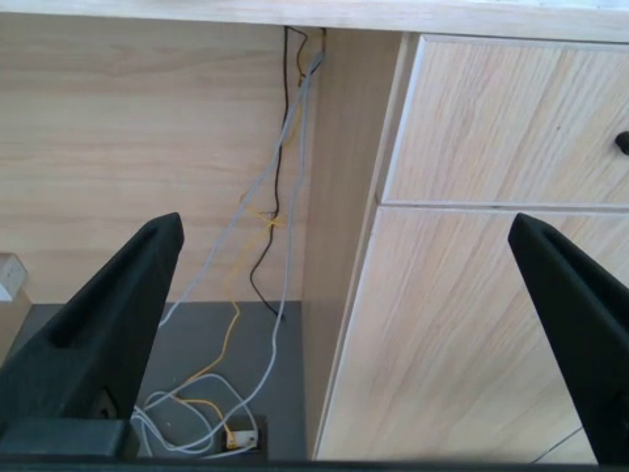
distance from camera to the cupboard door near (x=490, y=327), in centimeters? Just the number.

43.8

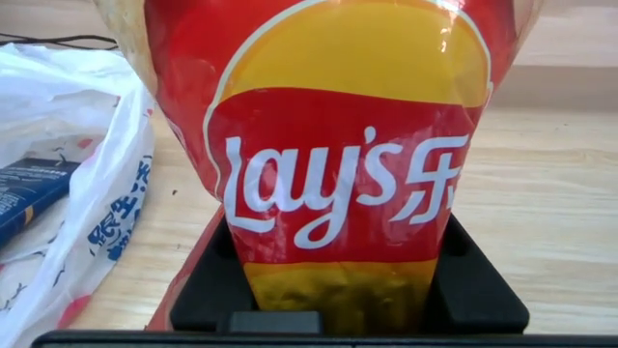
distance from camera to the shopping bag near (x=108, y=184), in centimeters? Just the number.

24.0

